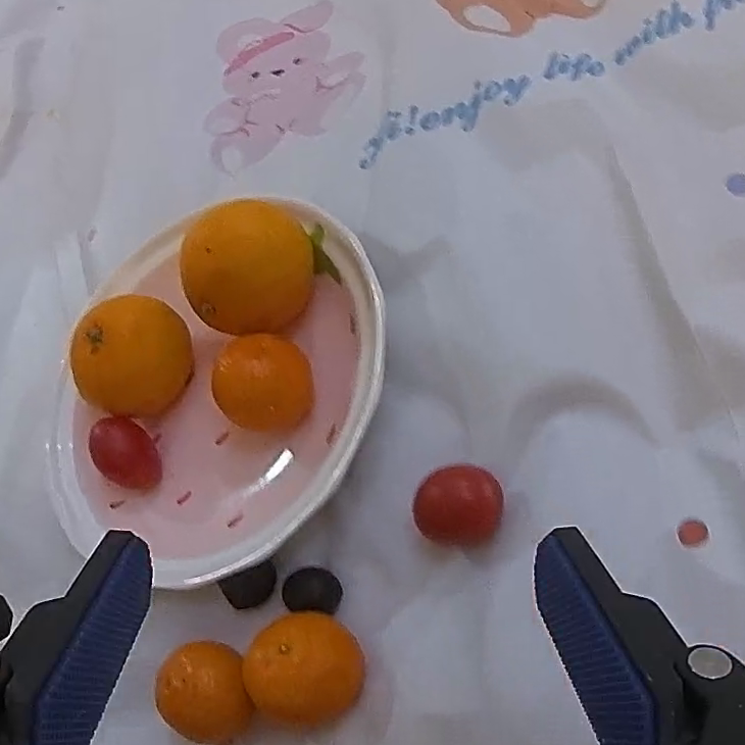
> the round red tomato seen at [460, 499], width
about 3.0 cm
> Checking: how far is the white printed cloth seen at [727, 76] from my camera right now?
about 21.2 cm
